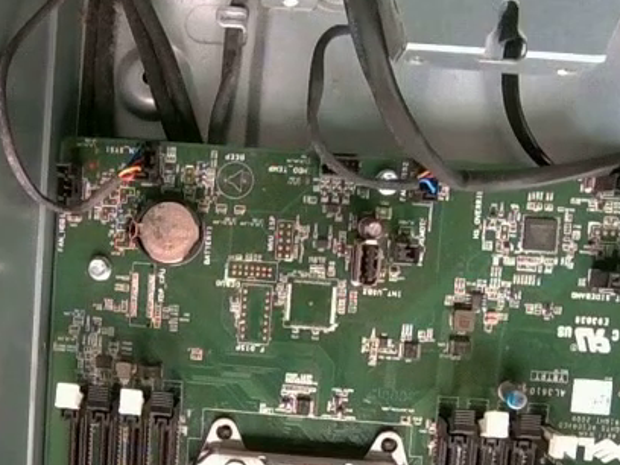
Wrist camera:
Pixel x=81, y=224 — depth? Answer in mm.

The z-distance from the camera to pixel x=81, y=224 is 200 mm.

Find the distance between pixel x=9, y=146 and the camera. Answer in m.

Pixel x=9, y=146 appears at a camera distance of 0.159 m.

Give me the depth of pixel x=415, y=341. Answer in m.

Pixel x=415, y=341 is at a depth of 0.204 m.

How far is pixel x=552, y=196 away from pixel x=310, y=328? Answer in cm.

distance from pixel x=552, y=196 to pixel x=310, y=328 is roughly 9.1 cm

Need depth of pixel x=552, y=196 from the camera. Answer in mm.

The distance between the lens and pixel x=552, y=196 is 207 mm.

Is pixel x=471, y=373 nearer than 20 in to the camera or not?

yes

